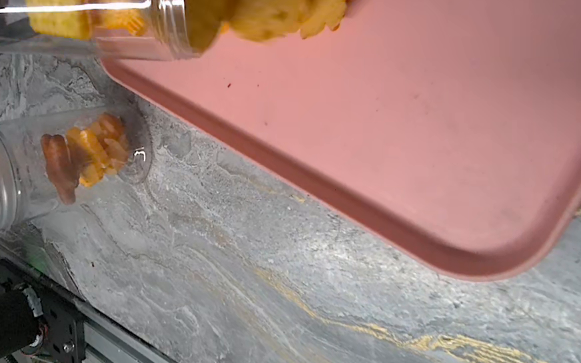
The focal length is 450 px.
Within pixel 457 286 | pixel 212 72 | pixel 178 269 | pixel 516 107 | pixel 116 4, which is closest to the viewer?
pixel 116 4

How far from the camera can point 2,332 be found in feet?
1.404

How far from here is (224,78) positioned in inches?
10.79

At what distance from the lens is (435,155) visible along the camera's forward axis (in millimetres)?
218

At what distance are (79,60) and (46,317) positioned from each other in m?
0.278

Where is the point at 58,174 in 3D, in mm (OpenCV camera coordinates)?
(-158, -4, 278)

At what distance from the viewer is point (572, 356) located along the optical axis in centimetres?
20.9

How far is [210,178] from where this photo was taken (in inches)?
11.81

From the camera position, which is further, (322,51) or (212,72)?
(212,72)

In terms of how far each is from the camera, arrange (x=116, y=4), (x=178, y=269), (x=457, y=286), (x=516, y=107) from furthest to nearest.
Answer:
(x=178, y=269)
(x=457, y=286)
(x=516, y=107)
(x=116, y=4)

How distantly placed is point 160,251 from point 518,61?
0.852 ft

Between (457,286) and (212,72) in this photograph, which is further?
(212,72)

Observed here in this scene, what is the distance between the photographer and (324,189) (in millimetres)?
247

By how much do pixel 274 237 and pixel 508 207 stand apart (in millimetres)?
123

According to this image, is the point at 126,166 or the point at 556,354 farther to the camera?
the point at 126,166

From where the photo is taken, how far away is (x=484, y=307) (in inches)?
8.78

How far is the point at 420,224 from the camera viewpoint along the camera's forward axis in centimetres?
22.8

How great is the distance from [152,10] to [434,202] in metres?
0.147

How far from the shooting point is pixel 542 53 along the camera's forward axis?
0.627ft

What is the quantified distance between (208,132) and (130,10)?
119 mm

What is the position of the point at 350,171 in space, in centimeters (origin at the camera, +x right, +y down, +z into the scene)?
(2.8, -0.5, 24.1)

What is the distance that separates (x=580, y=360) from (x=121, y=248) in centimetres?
31.2

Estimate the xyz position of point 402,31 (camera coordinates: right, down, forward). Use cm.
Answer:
(4.7, -6.3, 21.4)
